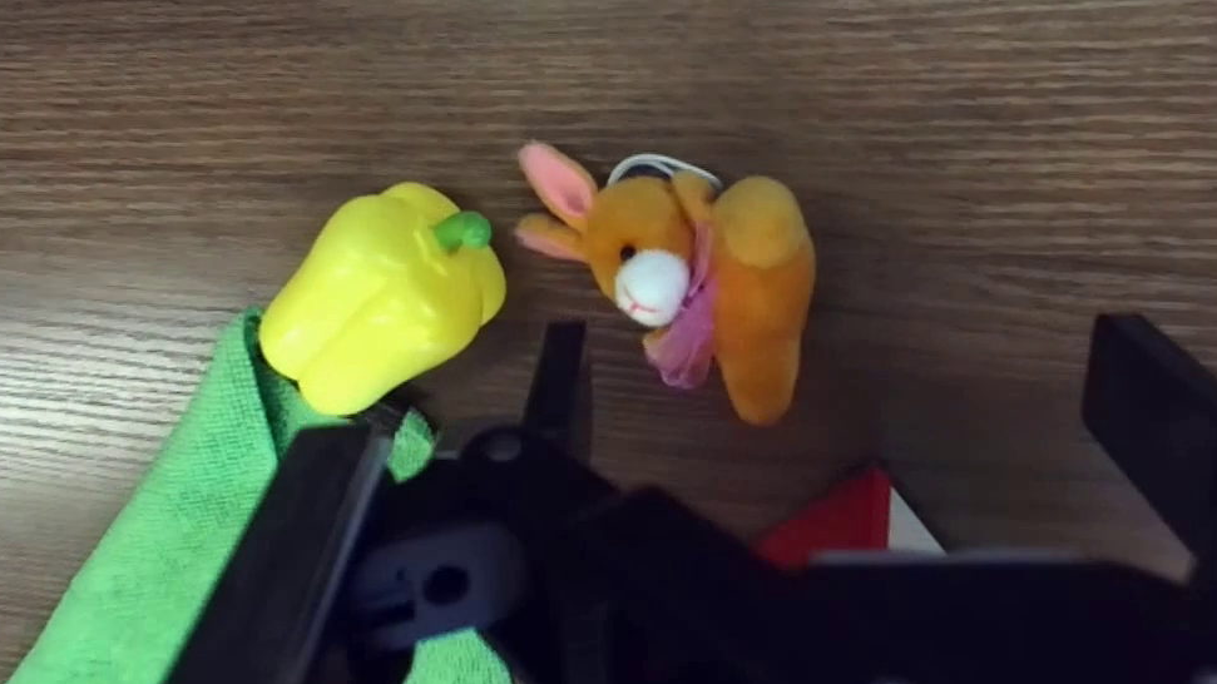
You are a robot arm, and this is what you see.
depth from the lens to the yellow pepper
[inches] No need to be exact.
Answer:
9 inches
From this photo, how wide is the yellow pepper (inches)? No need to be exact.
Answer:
2 inches
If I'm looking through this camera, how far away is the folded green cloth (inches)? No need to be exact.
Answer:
12 inches
